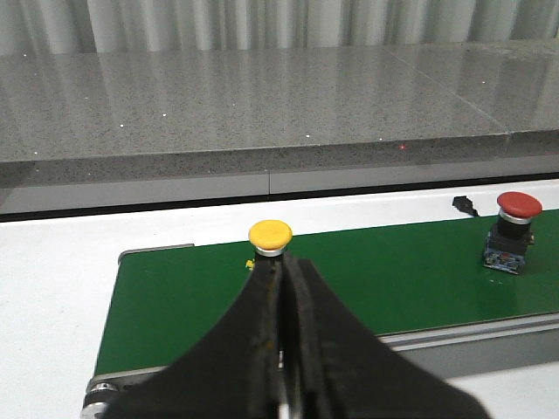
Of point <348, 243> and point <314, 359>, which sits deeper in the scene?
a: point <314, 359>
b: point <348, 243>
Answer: b
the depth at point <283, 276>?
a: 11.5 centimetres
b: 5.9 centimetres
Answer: a
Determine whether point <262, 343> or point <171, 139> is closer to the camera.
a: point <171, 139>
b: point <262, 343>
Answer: b
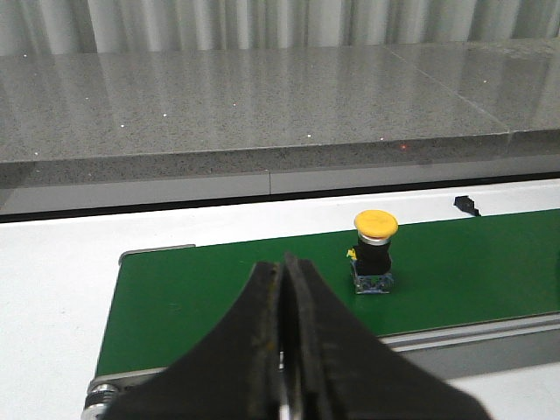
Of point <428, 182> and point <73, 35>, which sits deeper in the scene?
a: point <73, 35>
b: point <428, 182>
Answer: a
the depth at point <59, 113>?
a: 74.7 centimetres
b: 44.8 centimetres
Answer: a
